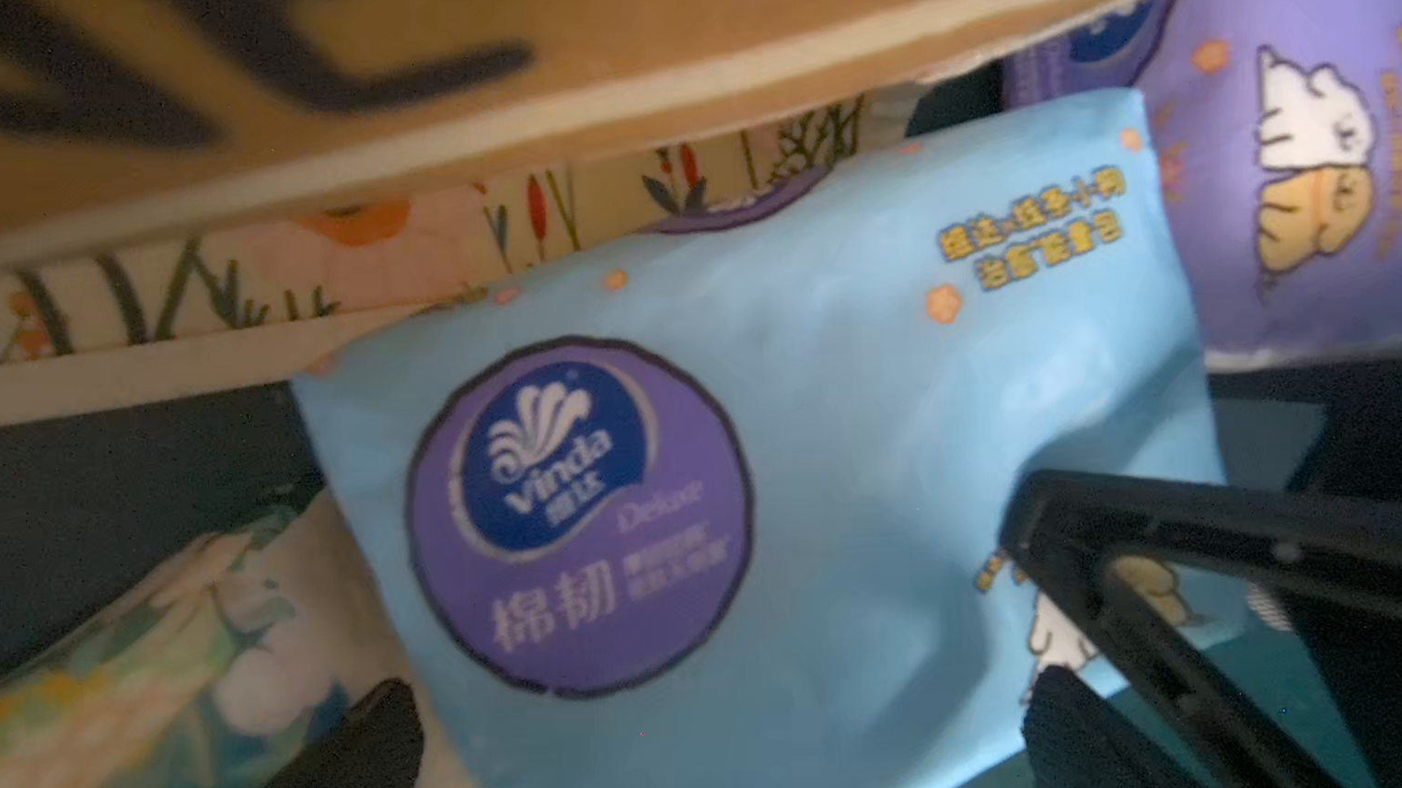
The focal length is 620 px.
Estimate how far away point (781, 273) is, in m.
0.098
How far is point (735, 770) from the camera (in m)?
0.092
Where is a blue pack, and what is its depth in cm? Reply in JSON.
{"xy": [757, 404], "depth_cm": 9.5}
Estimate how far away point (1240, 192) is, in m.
0.115
